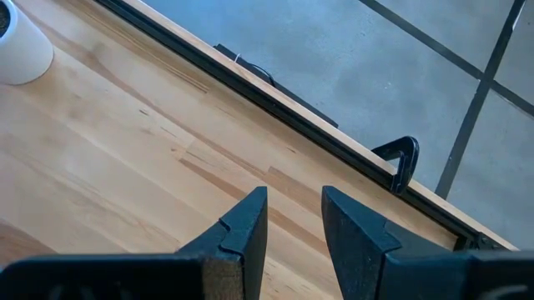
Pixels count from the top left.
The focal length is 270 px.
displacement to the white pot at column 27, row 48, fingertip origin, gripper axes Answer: left by 33.3 centimetres / up by 5.7 centimetres / forward by 28.0 centimetres
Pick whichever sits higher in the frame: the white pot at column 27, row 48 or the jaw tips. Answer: the white pot at column 27, row 48
